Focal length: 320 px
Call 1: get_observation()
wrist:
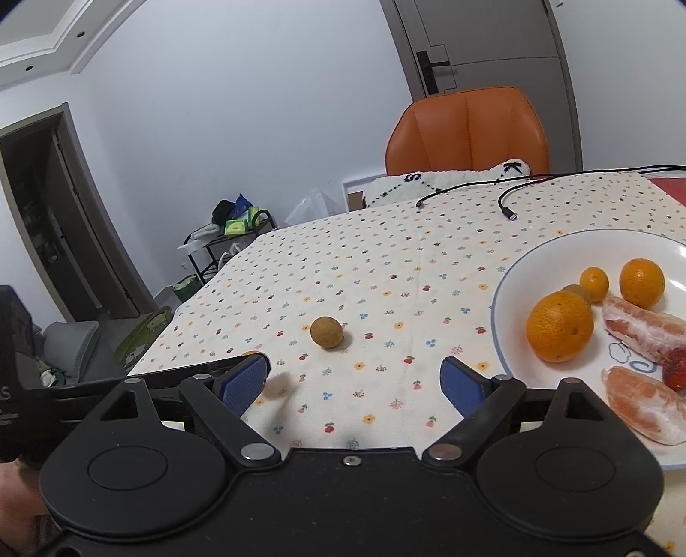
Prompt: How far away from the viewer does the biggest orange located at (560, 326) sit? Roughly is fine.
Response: 148 mm.

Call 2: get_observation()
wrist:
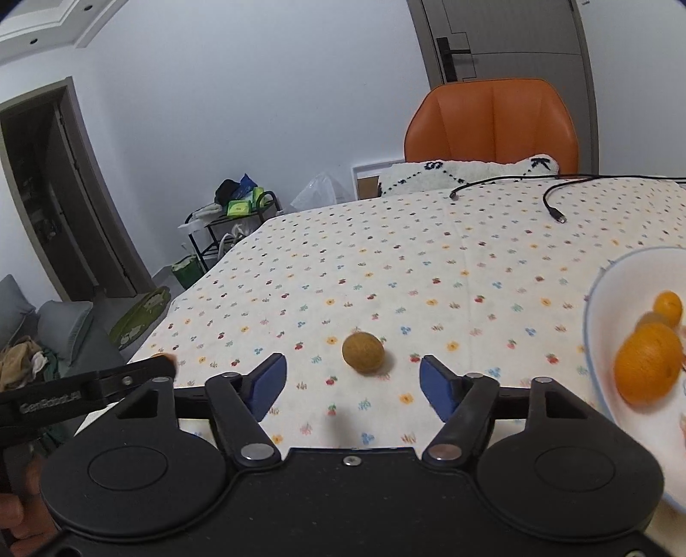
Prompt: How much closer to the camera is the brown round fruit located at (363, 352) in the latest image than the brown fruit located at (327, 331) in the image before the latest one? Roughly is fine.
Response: 54 mm.

